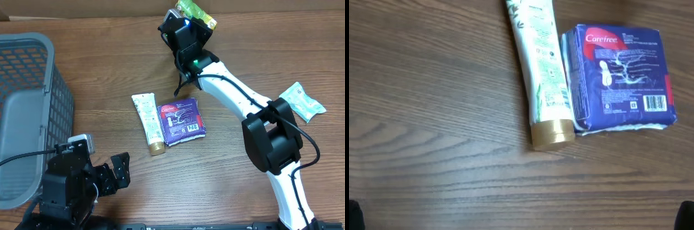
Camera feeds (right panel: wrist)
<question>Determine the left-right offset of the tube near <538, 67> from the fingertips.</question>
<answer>27mm right</answer>
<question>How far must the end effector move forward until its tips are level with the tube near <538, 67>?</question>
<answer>250mm</answer>
